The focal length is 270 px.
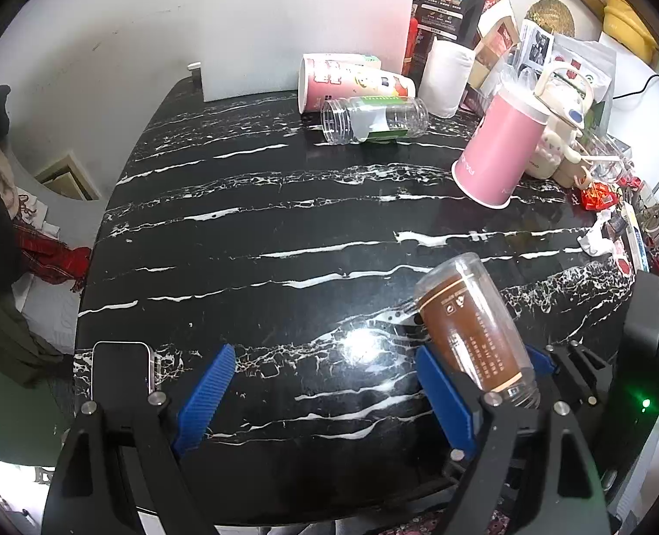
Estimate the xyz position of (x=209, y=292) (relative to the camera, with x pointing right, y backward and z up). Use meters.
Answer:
(-0.100, -0.206, -0.021)

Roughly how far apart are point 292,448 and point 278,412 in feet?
0.093

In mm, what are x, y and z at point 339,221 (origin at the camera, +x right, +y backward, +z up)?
(10, -248, 44)

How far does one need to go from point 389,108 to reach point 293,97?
19.0 centimetres

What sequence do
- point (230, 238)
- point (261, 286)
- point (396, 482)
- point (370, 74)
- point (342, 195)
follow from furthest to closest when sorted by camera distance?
point (370, 74), point (342, 195), point (230, 238), point (261, 286), point (396, 482)

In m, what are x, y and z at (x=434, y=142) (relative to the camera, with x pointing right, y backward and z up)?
(0.151, -0.331, 0.179)

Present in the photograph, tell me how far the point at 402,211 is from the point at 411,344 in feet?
0.440

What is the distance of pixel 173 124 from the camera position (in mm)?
338

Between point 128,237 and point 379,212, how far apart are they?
0.270 meters

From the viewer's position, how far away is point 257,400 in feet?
0.554

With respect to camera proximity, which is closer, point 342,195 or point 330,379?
point 330,379

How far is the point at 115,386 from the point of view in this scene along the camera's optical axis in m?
0.150

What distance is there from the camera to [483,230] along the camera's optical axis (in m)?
0.256

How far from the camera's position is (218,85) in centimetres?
35.3

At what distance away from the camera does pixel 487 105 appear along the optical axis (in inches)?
13.97

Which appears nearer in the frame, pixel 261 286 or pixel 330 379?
pixel 330 379

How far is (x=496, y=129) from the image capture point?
208 millimetres

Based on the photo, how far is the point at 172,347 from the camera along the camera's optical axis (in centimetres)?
18.1

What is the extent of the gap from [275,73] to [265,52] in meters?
0.045

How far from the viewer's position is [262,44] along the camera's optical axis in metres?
0.309

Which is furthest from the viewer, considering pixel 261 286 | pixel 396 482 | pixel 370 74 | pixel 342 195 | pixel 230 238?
pixel 370 74

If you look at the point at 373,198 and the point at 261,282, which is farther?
the point at 373,198

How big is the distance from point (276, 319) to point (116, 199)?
0.272 m
